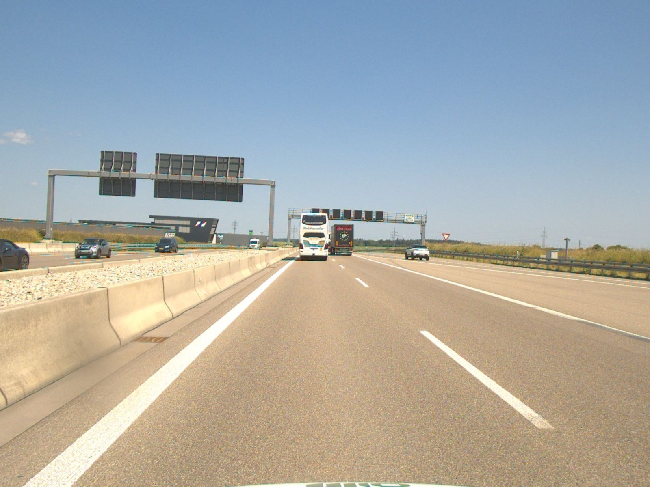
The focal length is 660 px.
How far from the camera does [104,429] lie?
17.7 feet

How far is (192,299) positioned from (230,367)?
7.45 metres

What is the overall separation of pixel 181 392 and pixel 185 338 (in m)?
3.76

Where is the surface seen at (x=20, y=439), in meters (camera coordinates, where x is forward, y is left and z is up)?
(5.09, 2.36, -1.45)

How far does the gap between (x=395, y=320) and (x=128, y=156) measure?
5664 cm

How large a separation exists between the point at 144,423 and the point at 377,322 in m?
7.92

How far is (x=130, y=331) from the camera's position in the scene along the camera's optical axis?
9966 millimetres

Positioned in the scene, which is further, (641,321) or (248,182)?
(248,182)

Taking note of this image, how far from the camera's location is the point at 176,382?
7205 mm

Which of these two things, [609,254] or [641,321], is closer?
[641,321]

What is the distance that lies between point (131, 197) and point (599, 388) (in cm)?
6240

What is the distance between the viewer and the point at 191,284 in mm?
15782

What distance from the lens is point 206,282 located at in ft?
58.6

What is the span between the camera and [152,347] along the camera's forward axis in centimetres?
959

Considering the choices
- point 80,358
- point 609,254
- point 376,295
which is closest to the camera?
point 80,358

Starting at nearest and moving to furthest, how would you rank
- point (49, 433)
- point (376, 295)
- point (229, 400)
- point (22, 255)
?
point (49, 433) → point (229, 400) → point (376, 295) → point (22, 255)

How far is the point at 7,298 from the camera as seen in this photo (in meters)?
8.41

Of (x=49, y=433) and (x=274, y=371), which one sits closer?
(x=49, y=433)

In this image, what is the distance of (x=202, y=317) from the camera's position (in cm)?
1360

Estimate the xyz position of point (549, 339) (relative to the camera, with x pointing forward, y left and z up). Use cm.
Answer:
(1111, -380, -155)

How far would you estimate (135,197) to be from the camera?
6532cm

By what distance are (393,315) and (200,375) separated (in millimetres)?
7531

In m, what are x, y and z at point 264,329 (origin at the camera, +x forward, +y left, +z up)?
(11.75, 1.09, -1.47)
